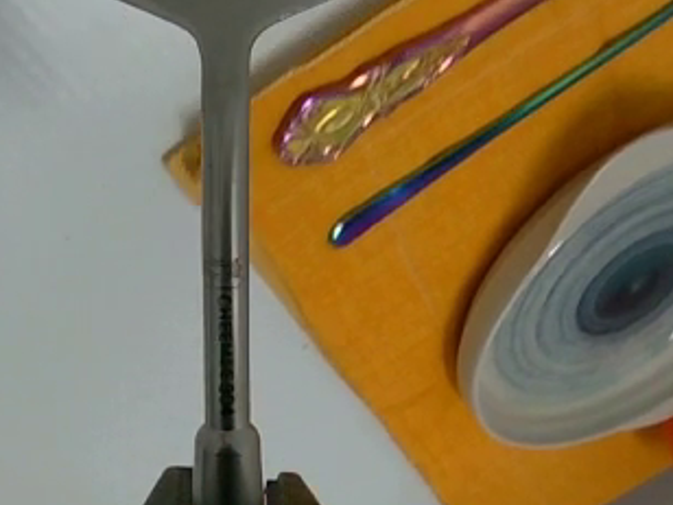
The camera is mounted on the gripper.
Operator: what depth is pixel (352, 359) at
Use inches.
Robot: 14.1 inches
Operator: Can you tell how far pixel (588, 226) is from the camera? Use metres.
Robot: 0.350 metres
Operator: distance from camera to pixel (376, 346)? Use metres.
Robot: 0.360 metres
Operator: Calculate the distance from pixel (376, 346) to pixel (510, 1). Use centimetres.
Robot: 14.6 centimetres
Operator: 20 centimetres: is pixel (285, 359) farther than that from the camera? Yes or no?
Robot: yes
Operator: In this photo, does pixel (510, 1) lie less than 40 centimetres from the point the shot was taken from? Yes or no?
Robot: yes
